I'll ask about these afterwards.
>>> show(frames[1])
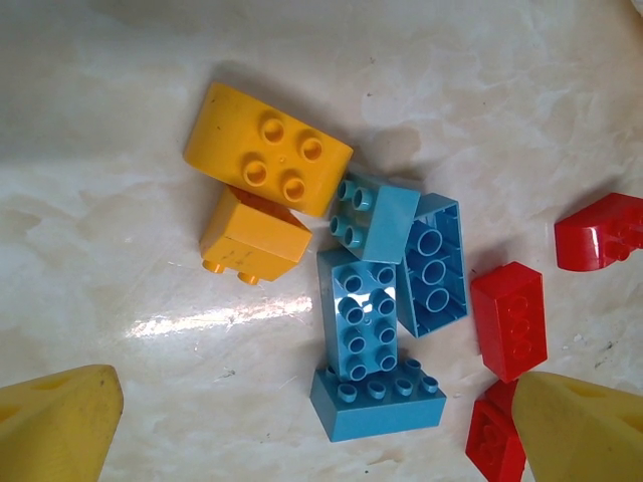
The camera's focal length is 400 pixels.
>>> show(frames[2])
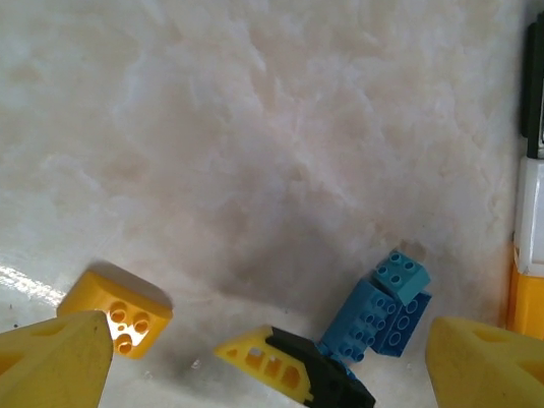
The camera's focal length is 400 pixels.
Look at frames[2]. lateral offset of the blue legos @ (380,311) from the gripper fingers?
right by 9.3 centimetres
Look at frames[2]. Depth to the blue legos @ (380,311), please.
33.2 centimetres
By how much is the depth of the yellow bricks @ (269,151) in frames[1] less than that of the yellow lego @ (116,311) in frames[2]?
8.7 centimetres
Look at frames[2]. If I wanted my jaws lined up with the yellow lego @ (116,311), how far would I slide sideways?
left by 8.9 centimetres
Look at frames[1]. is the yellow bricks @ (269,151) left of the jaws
yep
